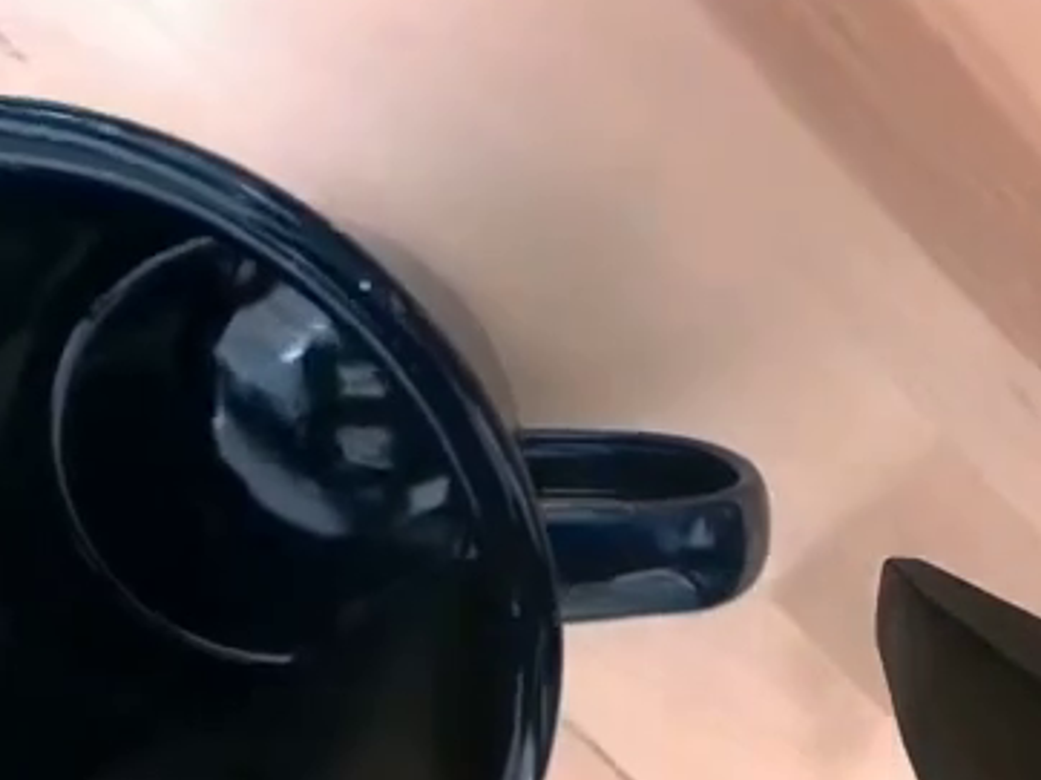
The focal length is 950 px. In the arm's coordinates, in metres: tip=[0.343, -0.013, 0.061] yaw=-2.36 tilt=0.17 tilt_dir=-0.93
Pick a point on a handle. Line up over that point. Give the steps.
Handle: pixel (645, 522)
Where the gripper would land: (698, 580)
Gap right in the image ~ -0.006 m
Gap up in the image ~ 0.006 m
Image right, in the arm's axes = (cos(yaw), sin(yaw)) = (cos(-2.36), sin(-2.36)) = (-0.710, -0.704)
Image up, in the arm's axes = (-sin(yaw), cos(yaw)) = (0.704, -0.710)
Move = gap right * image right + gap up * image up = -0.006 * (-0.710, -0.704) + 0.006 * (0.704, -0.710) = (0.008, 0.000) m
New position = tip + move = (0.343, -0.013) + (0.008, 0.000) = (0.351, -0.013) m
Distance to move = sqrt(0.008**2 + 0.000**2) = 0.008 m
Lined up before the move (within 0.02 m)? 0.008 < 0.02, so yes
